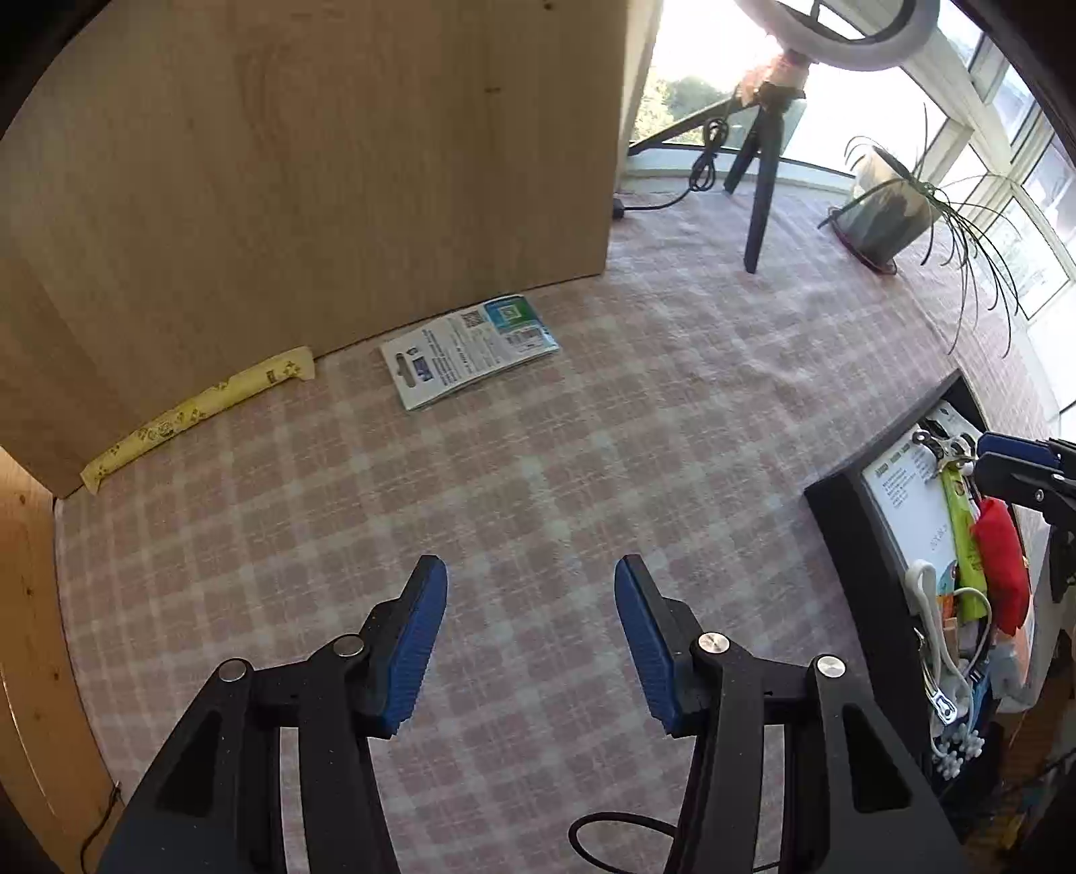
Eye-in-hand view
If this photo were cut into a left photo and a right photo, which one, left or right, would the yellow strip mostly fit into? left
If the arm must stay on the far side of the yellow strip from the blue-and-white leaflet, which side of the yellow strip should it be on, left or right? left
